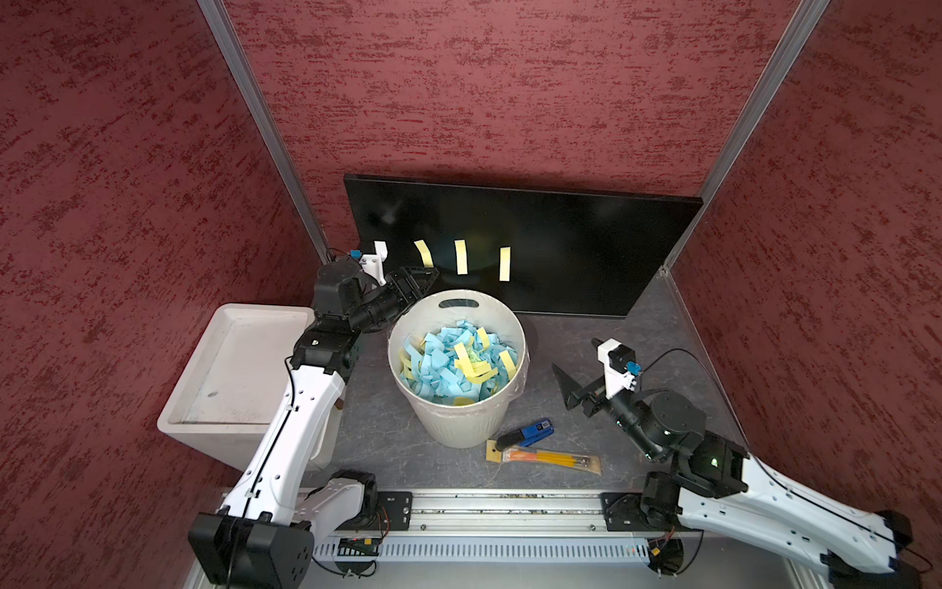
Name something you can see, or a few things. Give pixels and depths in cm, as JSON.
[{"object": "white waste basket", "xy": [482, 424], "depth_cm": 71.2}, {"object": "pile of paper strips", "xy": [461, 363], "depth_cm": 71.7}, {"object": "blue and black stapler", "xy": [529, 435], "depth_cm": 86.6}, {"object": "aluminium base rail", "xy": [547, 512], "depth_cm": 76.4}]
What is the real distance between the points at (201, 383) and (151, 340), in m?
0.123
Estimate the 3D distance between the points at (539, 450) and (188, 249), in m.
0.841
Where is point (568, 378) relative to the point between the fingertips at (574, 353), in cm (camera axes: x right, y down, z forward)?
-2.4, 3.2, -5.9
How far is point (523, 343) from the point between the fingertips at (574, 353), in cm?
9.5
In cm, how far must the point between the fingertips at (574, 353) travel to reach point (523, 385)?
11.2
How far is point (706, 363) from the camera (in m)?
1.040
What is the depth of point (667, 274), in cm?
127.4
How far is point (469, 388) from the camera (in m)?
0.718
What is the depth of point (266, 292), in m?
0.915
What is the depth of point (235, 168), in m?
0.805
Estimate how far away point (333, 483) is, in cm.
62.8
